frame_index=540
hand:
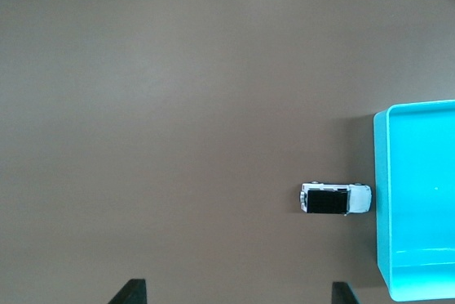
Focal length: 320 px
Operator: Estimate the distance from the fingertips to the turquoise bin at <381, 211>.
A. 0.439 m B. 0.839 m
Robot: A
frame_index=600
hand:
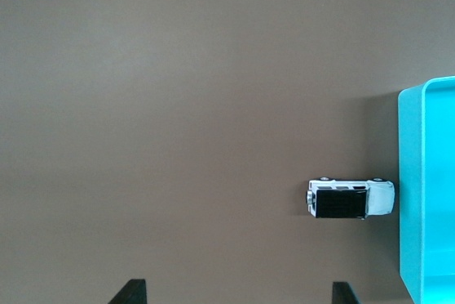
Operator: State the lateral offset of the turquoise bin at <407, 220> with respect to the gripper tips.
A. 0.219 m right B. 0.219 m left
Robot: A
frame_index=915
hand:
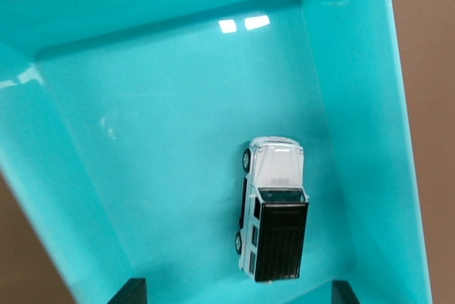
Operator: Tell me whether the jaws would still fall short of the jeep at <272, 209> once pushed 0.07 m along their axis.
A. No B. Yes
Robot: B
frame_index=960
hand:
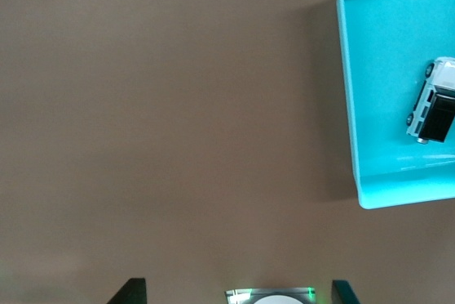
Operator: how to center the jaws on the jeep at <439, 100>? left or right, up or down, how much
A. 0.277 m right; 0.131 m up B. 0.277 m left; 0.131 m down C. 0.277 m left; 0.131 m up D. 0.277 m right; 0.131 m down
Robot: A
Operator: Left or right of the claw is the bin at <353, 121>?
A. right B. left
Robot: A
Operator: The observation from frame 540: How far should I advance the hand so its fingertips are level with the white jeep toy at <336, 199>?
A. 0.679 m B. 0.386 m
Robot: B
